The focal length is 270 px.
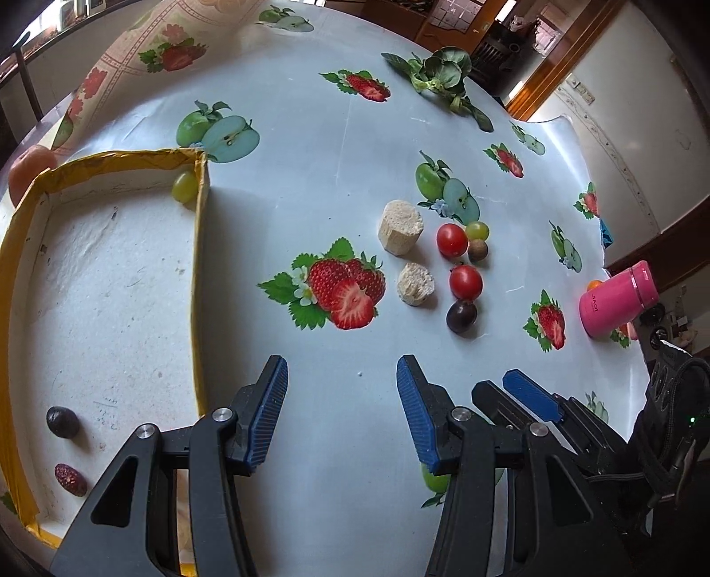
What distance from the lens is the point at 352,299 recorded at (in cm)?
20.2

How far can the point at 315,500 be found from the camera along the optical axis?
13.8cm

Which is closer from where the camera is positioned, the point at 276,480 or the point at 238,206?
the point at 276,480

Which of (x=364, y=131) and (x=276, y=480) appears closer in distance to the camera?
(x=276, y=480)

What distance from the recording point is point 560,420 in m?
0.129

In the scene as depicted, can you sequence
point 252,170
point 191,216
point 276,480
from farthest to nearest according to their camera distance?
point 252,170 → point 191,216 → point 276,480

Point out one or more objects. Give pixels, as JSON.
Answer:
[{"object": "tray", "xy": [197, 284]}]

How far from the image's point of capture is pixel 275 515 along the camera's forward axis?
0.127m

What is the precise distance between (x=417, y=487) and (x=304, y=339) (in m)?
0.136

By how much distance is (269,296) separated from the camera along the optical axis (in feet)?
0.608

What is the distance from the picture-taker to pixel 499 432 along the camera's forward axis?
7.0 cm

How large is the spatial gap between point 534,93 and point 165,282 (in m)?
2.320

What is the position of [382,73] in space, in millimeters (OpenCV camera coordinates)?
(58, -309, 294)

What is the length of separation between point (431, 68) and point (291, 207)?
35.2 cm

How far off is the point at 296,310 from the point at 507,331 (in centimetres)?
20.0

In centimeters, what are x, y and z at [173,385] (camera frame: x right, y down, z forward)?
(-10.6, 5.9, 14.1)

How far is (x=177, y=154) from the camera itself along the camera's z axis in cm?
16.4

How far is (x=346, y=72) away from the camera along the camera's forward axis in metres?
0.268
